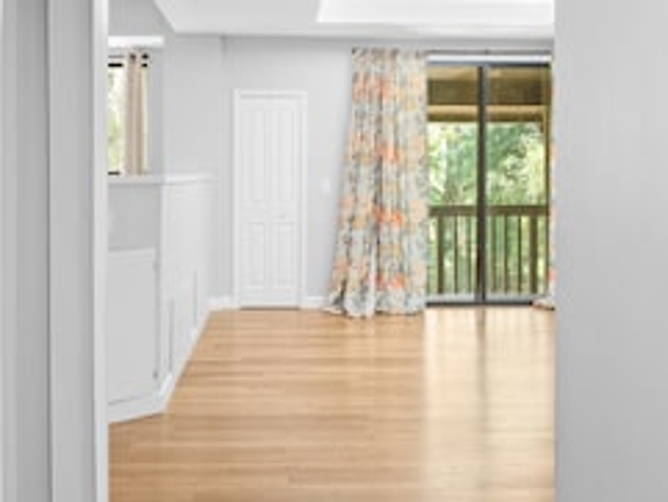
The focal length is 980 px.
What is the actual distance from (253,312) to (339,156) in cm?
158

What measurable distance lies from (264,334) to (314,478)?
3491mm

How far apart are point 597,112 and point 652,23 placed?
0.27m

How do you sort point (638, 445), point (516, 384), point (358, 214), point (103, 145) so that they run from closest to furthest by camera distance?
point (638, 445) < point (103, 145) < point (516, 384) < point (358, 214)

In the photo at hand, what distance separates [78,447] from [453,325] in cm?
550

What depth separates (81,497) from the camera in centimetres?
255

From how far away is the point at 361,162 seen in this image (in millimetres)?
8533

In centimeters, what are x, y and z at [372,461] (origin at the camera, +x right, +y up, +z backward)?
(16, -87, -410)

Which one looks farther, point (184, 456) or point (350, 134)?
point (350, 134)

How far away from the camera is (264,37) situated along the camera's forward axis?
8.62 m

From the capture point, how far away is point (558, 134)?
1863 mm

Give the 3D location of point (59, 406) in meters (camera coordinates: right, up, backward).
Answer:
(-0.71, -0.40, -2.53)

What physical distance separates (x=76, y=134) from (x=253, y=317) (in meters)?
5.75

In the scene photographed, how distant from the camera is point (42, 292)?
2533mm

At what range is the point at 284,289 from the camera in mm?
8729

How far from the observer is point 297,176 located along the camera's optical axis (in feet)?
28.5

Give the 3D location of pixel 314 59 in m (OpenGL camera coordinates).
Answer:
(-0.18, 1.71, -8.67)

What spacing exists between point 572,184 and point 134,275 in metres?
3.29

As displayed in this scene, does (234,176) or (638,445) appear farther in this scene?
(234,176)

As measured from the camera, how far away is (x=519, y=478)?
3.88 metres

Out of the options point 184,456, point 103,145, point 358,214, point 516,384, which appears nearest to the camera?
point 103,145

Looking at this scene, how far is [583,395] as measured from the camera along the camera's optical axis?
1731mm

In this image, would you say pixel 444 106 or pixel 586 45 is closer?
pixel 586 45
